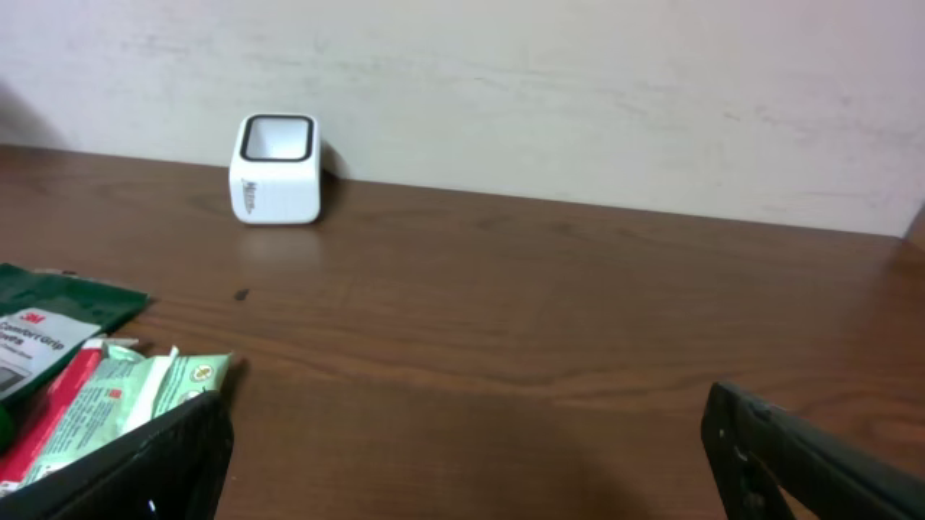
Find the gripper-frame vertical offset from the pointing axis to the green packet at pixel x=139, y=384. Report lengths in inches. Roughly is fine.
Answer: 4 down
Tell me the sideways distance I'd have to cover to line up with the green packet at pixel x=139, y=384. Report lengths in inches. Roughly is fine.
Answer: 7 to the left
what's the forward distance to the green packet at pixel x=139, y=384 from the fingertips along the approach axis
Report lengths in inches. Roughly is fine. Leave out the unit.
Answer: 6
